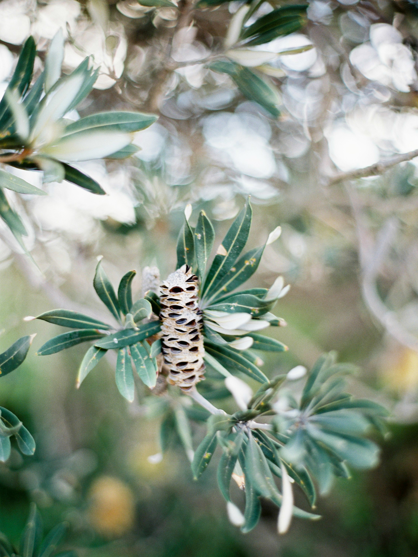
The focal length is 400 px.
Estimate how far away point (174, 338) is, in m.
0.303
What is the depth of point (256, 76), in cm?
38.2
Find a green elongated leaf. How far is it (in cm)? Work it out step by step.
Location: (228, 249)
Edges: (203, 298), (248, 200)
Apparent size = √((248 - 203)² + (298 - 200)²) = 108 px
Physical size ≈ 8.3 cm
Depth = focal length · physical size / apparent size = 400 · 8.3 / 108 = 30.7 cm
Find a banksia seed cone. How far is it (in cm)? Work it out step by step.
Location: (182, 328)
Edges: (178, 269), (185, 390)
Apparent size = √((185 - 178)² + (390 - 269)²) = 121 px
Physical size ≈ 9.2 cm
Depth = focal length · physical size / apparent size = 400 · 9.2 / 121 = 30.4 cm
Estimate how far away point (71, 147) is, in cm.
26.4
